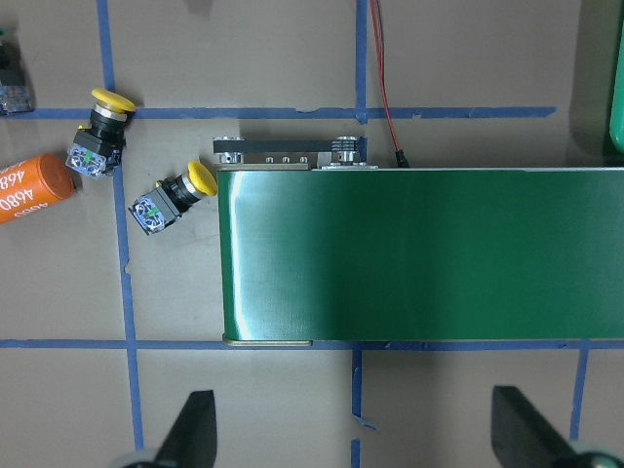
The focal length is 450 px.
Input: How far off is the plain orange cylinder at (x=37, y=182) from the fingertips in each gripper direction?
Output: 10.4 inches left, 3.0 inches up, 10.0 inches forward
